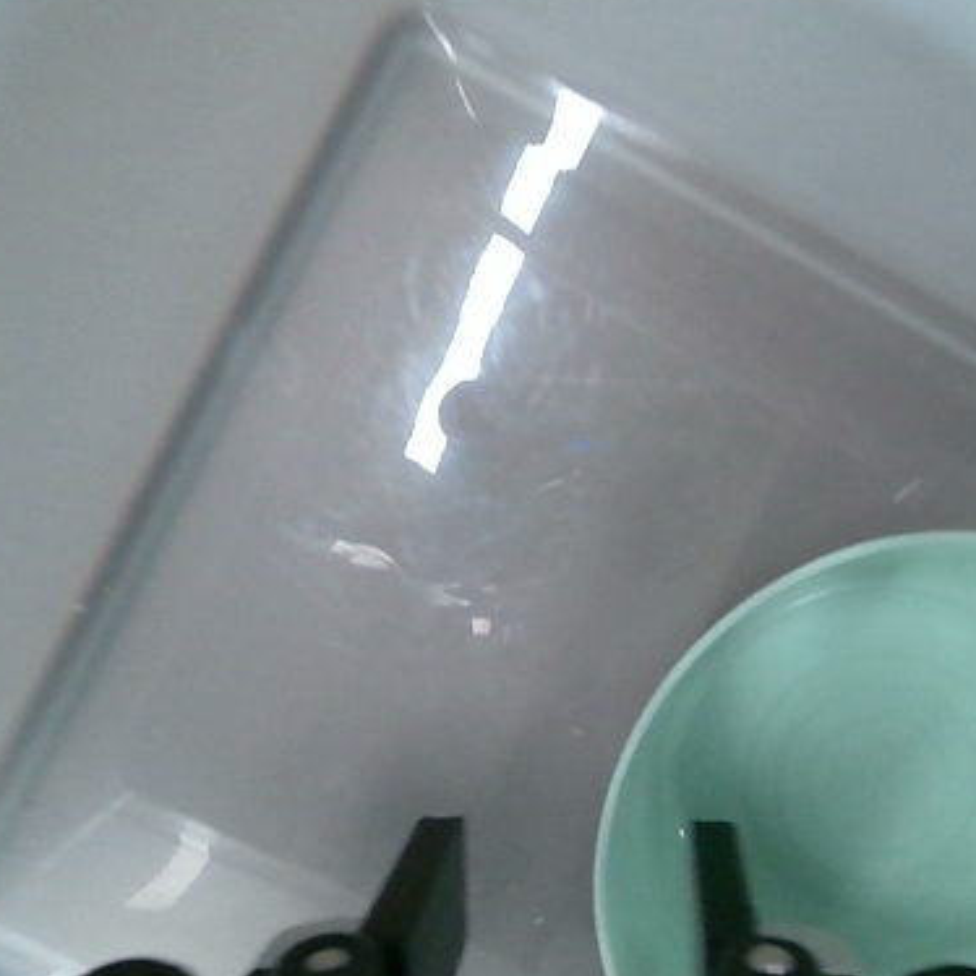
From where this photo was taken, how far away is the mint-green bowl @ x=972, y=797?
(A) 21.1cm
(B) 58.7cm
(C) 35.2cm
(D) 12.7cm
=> A
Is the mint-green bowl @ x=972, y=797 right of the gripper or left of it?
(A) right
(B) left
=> A
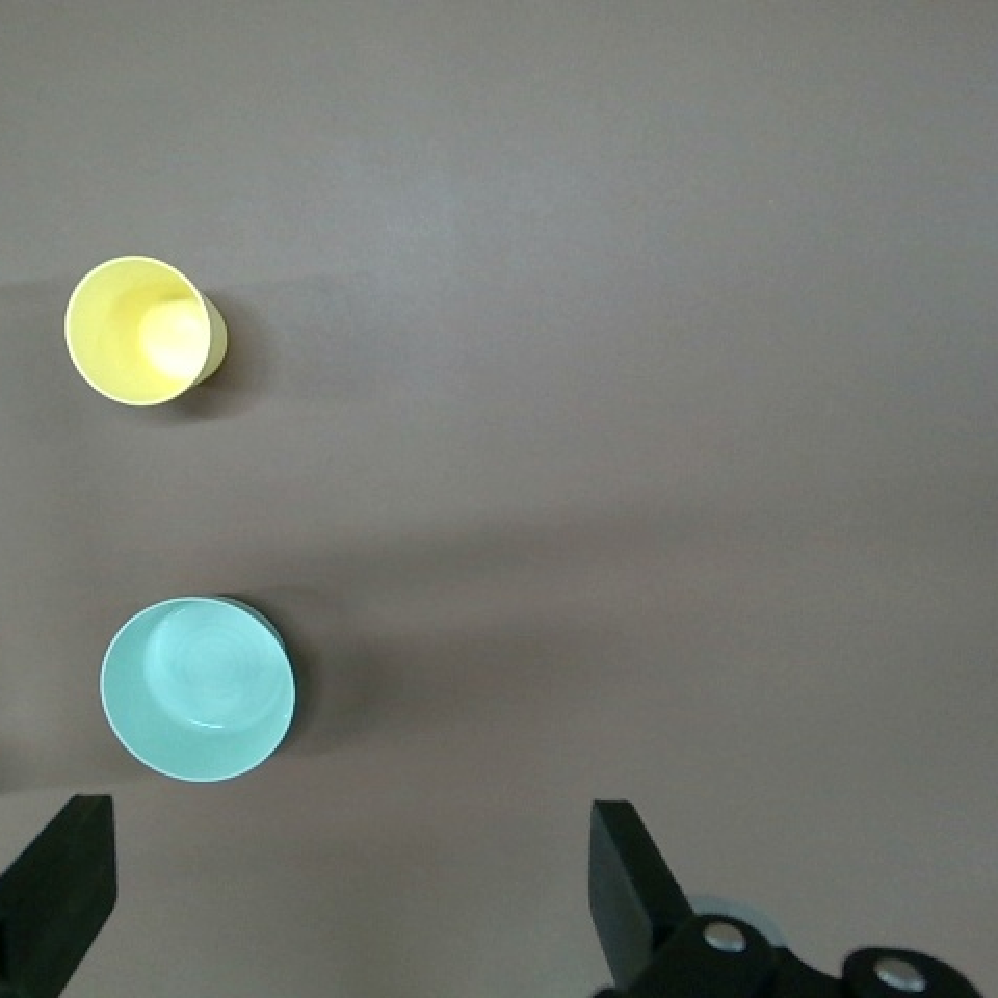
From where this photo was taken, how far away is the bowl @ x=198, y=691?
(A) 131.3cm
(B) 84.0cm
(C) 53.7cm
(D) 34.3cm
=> C
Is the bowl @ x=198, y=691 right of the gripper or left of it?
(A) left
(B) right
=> A
